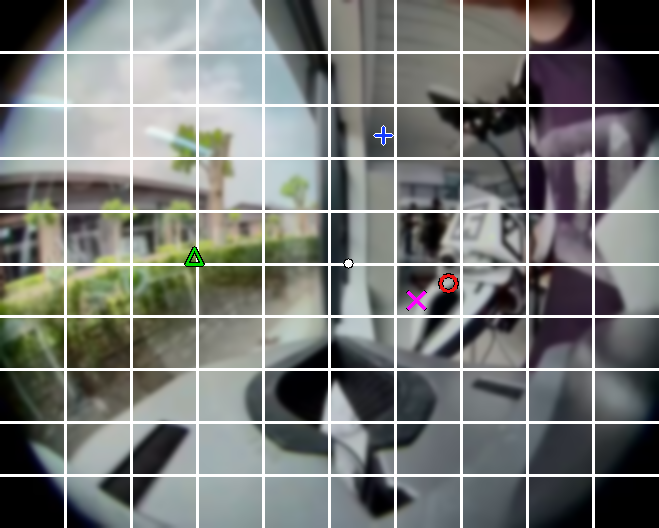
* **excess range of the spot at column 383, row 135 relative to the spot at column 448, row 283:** 1.92 m
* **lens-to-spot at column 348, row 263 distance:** 1.83 m
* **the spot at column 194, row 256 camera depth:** 0.33 m
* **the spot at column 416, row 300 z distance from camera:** 1.96 m
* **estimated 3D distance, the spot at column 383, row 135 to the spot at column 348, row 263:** 2.23 m
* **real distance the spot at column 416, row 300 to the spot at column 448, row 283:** 2.14 m
